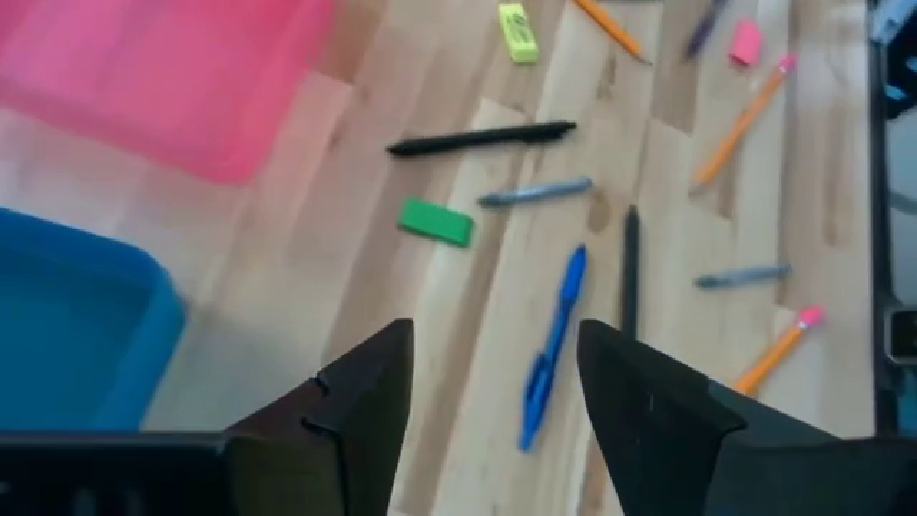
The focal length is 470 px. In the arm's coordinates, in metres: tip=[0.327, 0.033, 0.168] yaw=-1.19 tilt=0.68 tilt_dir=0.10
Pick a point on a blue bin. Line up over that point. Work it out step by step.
Blue bin: at (90, 303)
Where the gripper would land: (411, 381)
Gap right in the image ≈ -0.178 m
Gap up in the image ≈ 0.038 m
Image right, in the arm's axes = (cos(yaw), sin(yaw)) = (cos(-1.19), sin(-1.19)) = (0.372, -0.928)
Image up, in the arm's axes = (-sin(yaw), cos(yaw)) = (0.928, 0.372)
Move = gap right × image right + gap up × image up = -0.178 × (0.372, -0.928) + 0.038 × (0.928, 0.372) = (-0.031, 0.179) m
New position = tip + move = (0.327, 0.033) + (-0.031, 0.179) = (0.296, 0.212) m
Distance to move = √((-0.031)² + 0.179²) = 0.182 m
Lined up to begin with (within 0.02 m)? 0.182 ≥ 0.02, so no
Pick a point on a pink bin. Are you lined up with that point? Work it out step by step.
Pink bin: at (164, 76)
Where the gripper would land: (411, 381)
Gap right in the image ≈ -0.166 m
Gap up in the image ≈ 0.184 m
Image right, in the arm's axes = (cos(yaw), sin(yaw)) = (cos(-1.19), sin(-1.19)) = (0.372, -0.928)
Image up, in the arm's axes = (-sin(yaw), cos(yaw)) = (0.928, 0.372)
Move = gap right × image right + gap up × image up = -0.166 × (0.372, -0.928) + 0.184 × (0.928, 0.372) = (0.109, 0.222) m
New position = tip + move = (0.327, 0.033) + (0.109, 0.222) = (0.436, 0.255) m
Distance to move = √(0.109² + 0.222²) = 0.247 m
Lined up (within 0.02 m)? 0.247 ≥ 0.02, so no
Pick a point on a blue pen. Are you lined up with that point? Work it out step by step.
Blue pen: at (539, 384)
Where the gripper would land: (411, 381)
Gap right in the image ≈ 0.081 m
Gap up in the image ≈ -0.001 m
Image right, in the arm's axes = (cos(yaw), sin(yaw)) = (cos(-1.19), sin(-1.19)) = (0.372, -0.928)
Image up, in the arm's axes = (-sin(yaw), cos(yaw)) = (0.928, 0.372)
Move = gap right × image right + gap up × image up = 0.081 × (0.372, -0.928) + (-0.001) × (0.928, 0.372) = (0.029, -0.076) m
New position = tip + move = (0.327, 0.033) + (0.029, -0.076) = (0.356, -0.043) m
Distance to move = √(0.029² + (-0.076)²) = 0.081 m
Lined up (within 0.02 m)? 0.081 ≥ 0.02, so no
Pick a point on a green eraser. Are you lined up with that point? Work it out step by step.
Green eraser: at (427, 220)
Where the gripper would land: (411, 381)
Gap right in the image ≈ 0.006 m
Gap up in the image ≈ 0.102 m
Image right, in the arm's axes = (cos(yaw), sin(yaw)) = (cos(-1.19), sin(-1.19)) = (0.372, -0.928)
Image up, in the arm's axes = (-sin(yaw), cos(yaw)) = (0.928, 0.372)
Move = gap right × image right + gap up × image up = 0.006 × (0.372, -0.928) + 0.102 × (0.928, 0.372) = (0.097, 0.032) m
New position = tip + move = (0.327, 0.033) + (0.097, 0.032) = (0.424, 0.065) m
Distance to move = √(0.097² + 0.032²) = 0.102 m
Lined up (within 0.02 m)? 0.102 ≥ 0.02, so no
